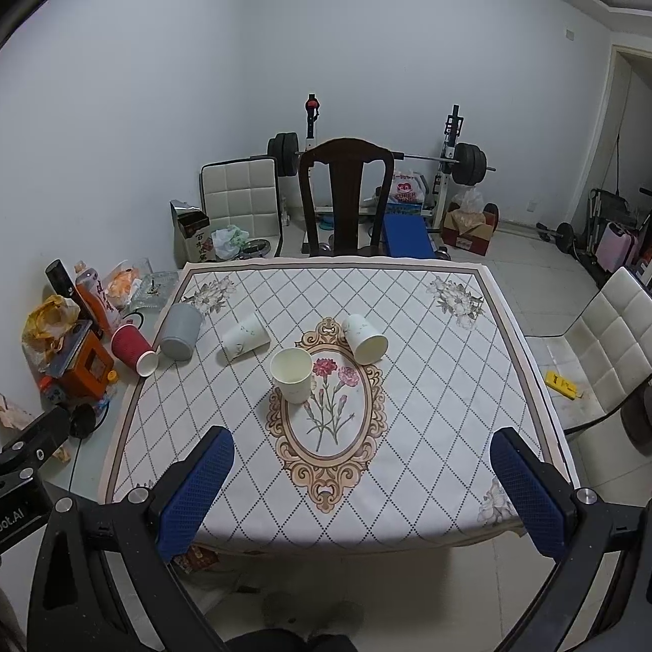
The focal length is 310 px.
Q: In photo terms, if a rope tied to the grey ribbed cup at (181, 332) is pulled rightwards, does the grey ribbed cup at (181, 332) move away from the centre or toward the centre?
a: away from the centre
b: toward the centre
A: b
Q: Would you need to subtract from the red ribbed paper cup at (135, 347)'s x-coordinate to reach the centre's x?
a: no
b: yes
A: a
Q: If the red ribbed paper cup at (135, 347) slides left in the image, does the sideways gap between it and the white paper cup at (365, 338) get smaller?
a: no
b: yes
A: a
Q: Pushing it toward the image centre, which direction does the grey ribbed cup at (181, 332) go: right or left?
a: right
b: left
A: a
